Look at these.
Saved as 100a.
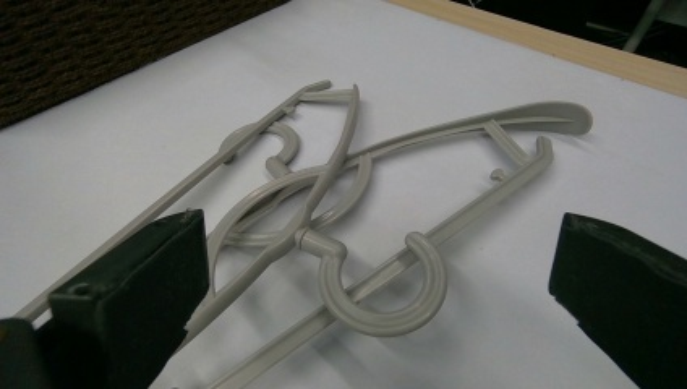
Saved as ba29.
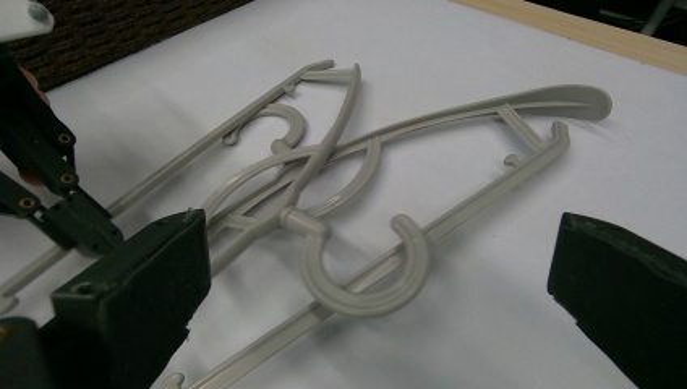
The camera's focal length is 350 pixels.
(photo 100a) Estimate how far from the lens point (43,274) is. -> Approx. 9.0 inches
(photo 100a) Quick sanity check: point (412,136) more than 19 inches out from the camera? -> No
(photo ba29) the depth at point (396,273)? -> Approx. 8.1 inches
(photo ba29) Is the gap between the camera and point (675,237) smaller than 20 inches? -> Yes
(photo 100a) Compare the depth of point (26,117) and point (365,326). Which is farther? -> Point (26,117)
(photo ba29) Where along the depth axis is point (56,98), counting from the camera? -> Approx. 12.8 inches
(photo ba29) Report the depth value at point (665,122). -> Approx. 10.5 inches
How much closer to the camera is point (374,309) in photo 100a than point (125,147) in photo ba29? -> 3.1 inches
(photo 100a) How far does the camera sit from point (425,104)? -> Approx. 12.5 inches
